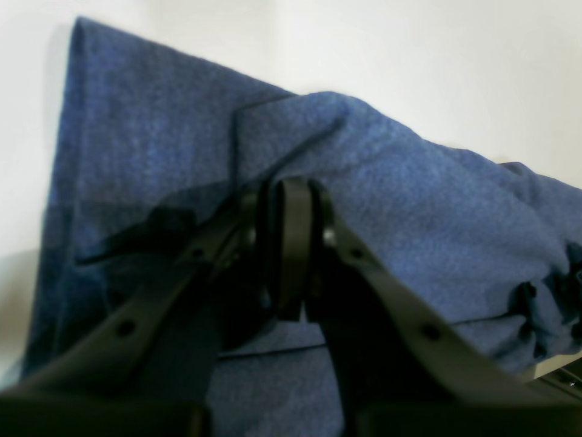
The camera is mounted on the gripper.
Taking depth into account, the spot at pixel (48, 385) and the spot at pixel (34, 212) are 7 centimeters apart.
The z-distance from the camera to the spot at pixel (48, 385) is 5 centimeters.
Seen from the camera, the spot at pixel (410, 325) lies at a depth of 6 centimeters.
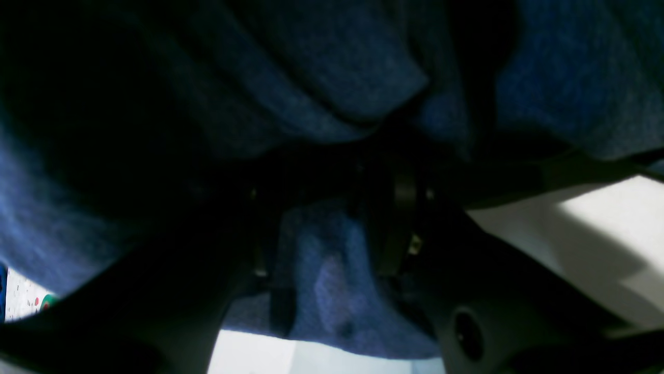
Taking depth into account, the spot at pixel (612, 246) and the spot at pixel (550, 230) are 2 centimeters apart.
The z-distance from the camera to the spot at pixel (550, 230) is 10 centimeters.
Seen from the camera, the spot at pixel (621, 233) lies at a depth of 9 centimeters.
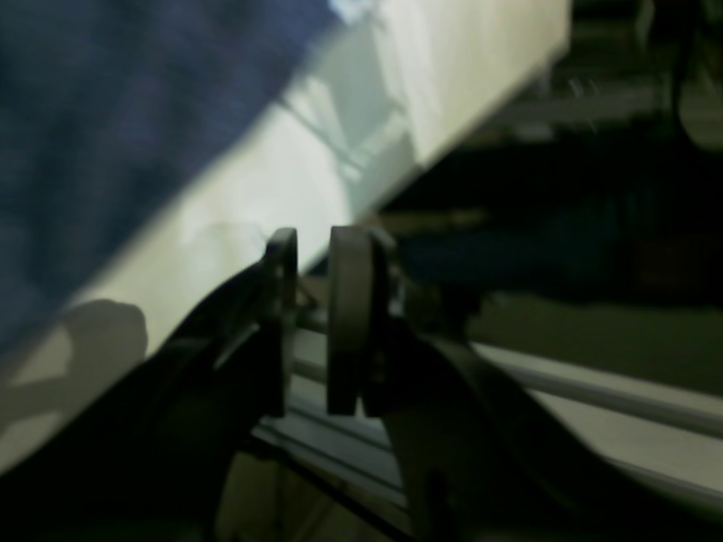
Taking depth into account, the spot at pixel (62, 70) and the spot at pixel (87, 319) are 8 centimeters apart.
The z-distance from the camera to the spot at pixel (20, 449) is 14 centimeters.
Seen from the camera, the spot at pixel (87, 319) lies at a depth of 15 centimeters.
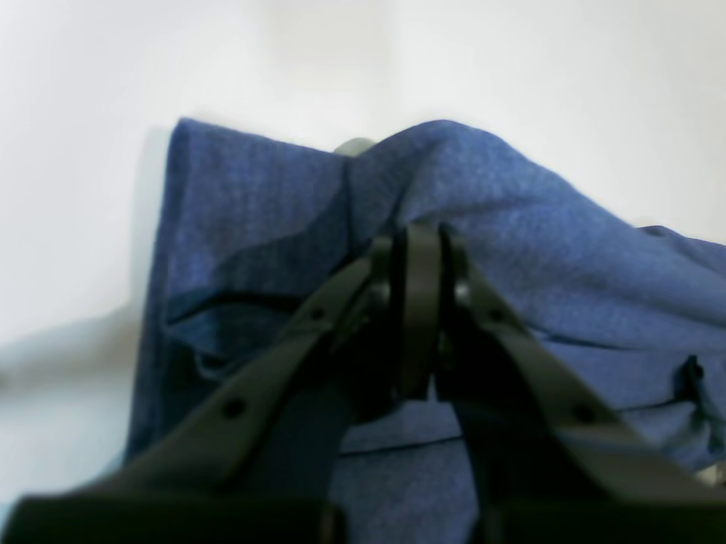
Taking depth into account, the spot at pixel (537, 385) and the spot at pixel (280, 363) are 5 centimeters apart.
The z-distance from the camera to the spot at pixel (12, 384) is 13 centimeters.
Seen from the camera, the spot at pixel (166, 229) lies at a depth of 13 centimeters.
